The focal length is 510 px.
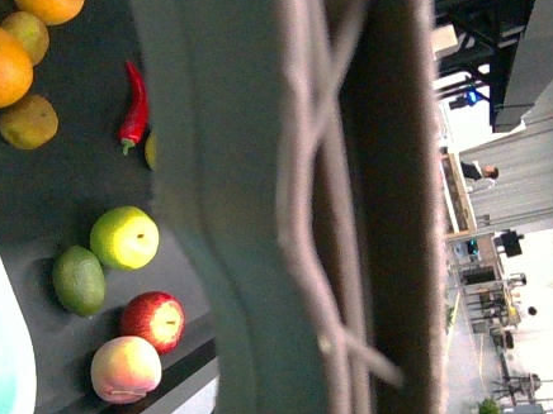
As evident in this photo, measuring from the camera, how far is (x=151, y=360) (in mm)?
559

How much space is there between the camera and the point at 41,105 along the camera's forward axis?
527 mm

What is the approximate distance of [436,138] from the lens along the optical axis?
0.067 m

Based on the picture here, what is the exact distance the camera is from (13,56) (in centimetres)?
47.3

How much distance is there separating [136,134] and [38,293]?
0.867 ft

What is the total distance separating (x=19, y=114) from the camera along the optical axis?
509mm

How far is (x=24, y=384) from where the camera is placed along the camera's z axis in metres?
0.203

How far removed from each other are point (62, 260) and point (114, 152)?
19.4 cm

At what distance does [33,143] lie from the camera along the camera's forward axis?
1.723 ft

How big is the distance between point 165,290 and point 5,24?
38.6cm

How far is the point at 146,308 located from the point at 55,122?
0.786 feet

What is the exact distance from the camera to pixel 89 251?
23.52 inches

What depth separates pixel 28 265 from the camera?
515 millimetres

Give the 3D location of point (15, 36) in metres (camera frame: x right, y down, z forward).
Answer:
(-0.281, -0.185, 0.534)

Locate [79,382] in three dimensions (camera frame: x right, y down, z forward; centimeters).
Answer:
(-21.9, 19.6, 54.0)

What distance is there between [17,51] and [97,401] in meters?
0.385

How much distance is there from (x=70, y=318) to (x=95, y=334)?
0.042 meters

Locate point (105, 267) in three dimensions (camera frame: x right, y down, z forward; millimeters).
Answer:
(-212, 76, 615)
